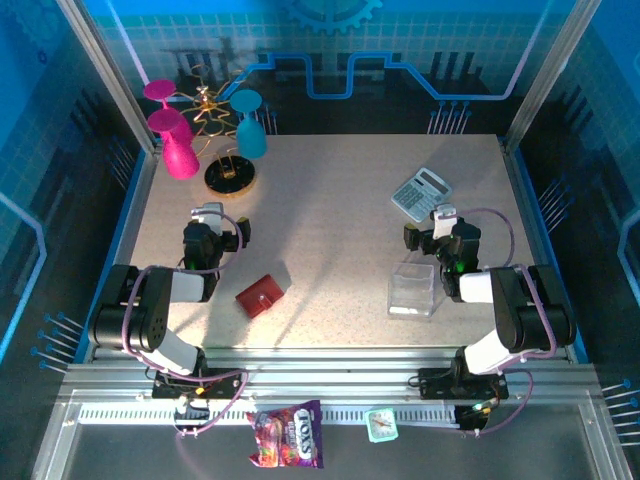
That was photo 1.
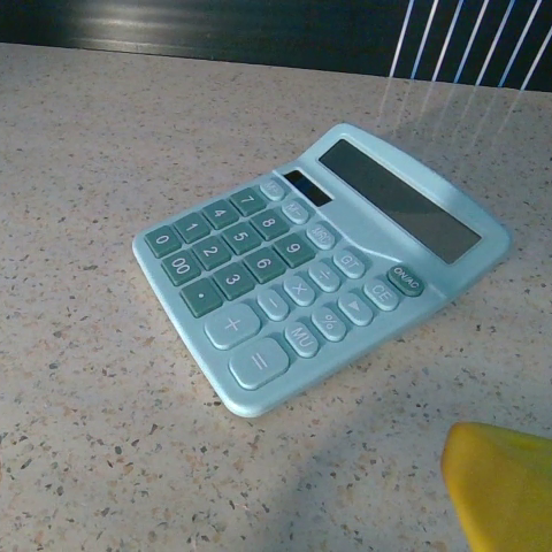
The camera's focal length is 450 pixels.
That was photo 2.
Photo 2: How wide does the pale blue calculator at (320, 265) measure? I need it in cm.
14.8 cm.
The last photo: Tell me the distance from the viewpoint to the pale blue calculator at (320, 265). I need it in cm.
20.9 cm.
